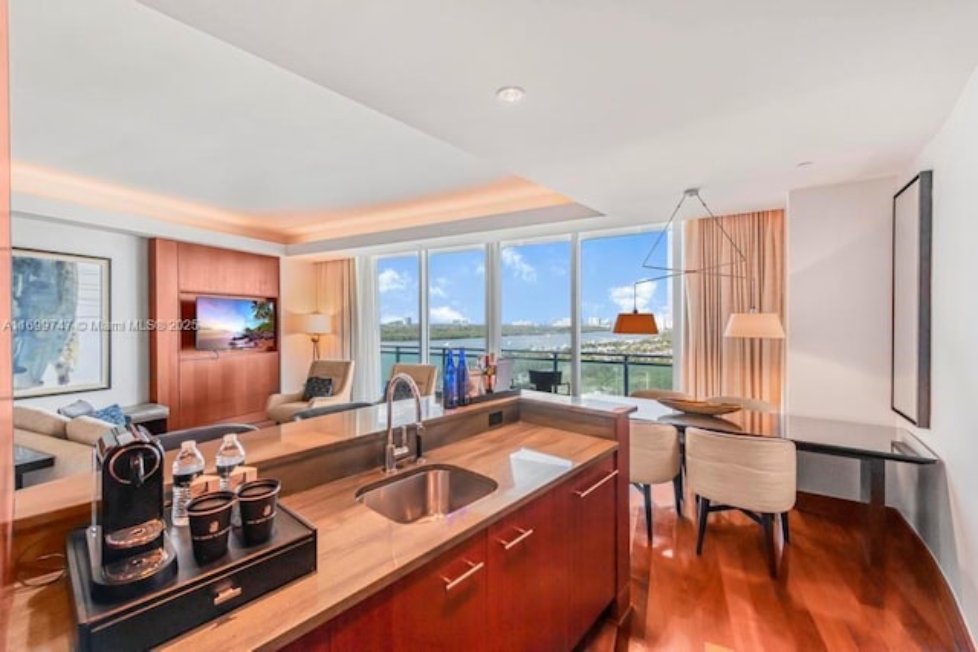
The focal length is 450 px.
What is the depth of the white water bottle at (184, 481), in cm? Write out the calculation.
Edges: (196, 442), (171, 522)
Real span ≈ 21.6 cm
Span in the image = √((196 − 171)² + (522 − 442)²) = 84 px
Distance from the camera = focal length × real span / span in the image = 450 × 21.6 / 84 = 115.7 cm
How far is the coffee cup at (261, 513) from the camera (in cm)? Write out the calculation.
Edges: (257, 479), (257, 545)
Real span ≈ 14.9 cm
Span in the image = 545 − 479 = 66 px
Distance from the camera = focal length × real span / span in the image = 450 × 14.9 / 66 = 101.6 cm
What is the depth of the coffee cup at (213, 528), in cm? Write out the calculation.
Edges: (210, 491), (210, 563)
Real span ≈ 15.0 cm
Span in the image = 563 − 491 = 72 px
Distance from the camera = focal length × real span / span in the image = 450 × 15.0 / 72 = 93.8 cm
